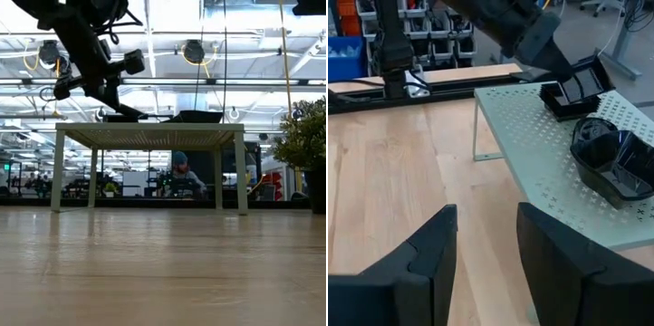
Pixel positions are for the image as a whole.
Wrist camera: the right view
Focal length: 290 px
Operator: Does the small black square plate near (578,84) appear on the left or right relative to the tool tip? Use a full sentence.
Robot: In this image, the small black square plate near (578,84) sits on the gripper's right.
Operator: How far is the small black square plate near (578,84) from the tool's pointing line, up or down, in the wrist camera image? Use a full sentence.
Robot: The TCP, moving up or down in the tool frame to center on the small black square plate near (578,84), needs to go 0.7 inches up.
